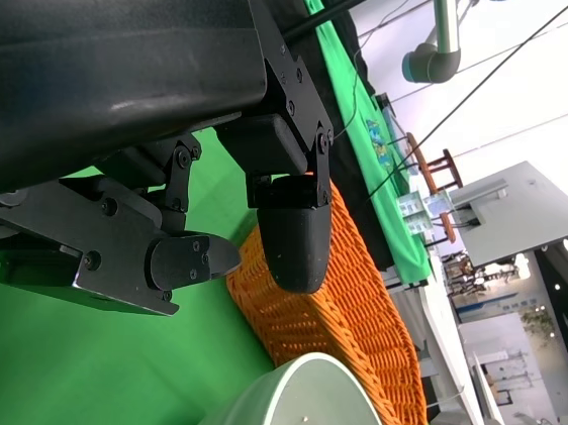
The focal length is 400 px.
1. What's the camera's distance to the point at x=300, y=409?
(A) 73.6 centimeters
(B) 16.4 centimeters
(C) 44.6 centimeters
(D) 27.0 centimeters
(D)
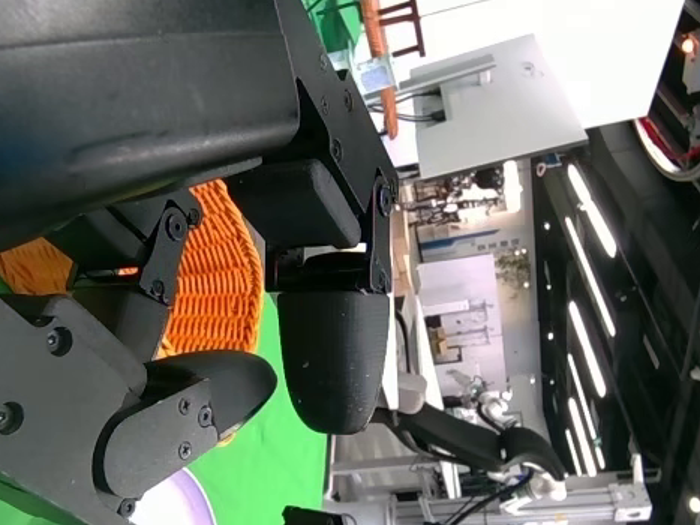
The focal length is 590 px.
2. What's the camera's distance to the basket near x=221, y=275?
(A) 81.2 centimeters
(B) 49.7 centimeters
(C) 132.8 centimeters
(B)
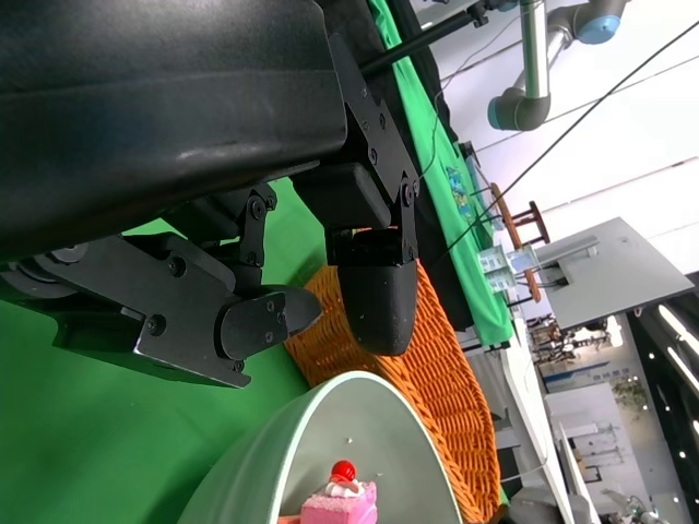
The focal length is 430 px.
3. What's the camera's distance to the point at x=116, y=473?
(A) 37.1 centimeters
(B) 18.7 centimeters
(B)
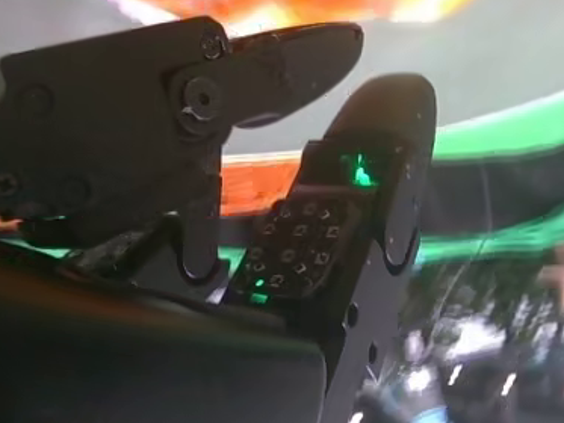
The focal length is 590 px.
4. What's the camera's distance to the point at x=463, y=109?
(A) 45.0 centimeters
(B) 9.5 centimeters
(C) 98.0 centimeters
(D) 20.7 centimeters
(D)
